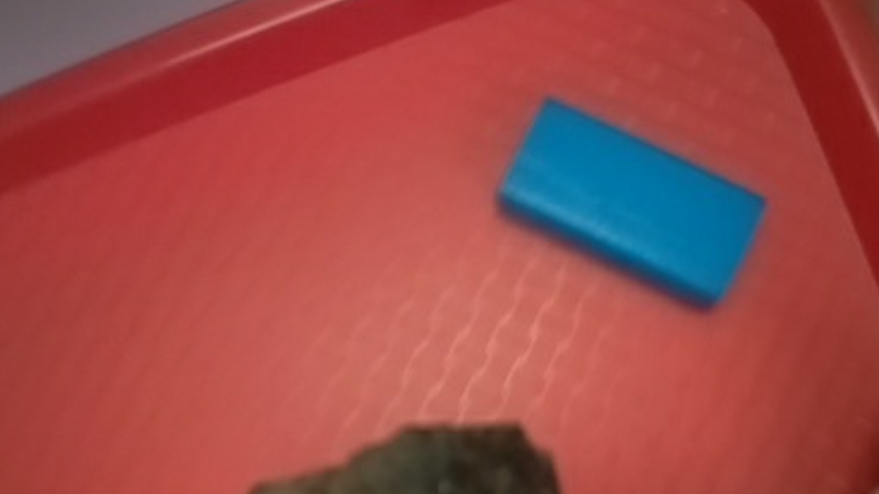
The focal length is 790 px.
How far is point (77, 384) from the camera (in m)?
0.216
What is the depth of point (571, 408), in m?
0.209
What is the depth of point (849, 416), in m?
0.205
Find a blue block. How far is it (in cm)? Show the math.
Pixel: (607, 190)
Edge pixels: (522, 148), (744, 257)
Apparent span = √((744 - 522)² + (257 - 148)²) = 247 px
Real span ≈ 6.3 cm
Distance from the camera = focal length · real span / apparent span = 790 · 6.3 / 247 = 20.1 cm
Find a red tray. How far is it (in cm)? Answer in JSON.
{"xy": [183, 272], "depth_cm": 21.7}
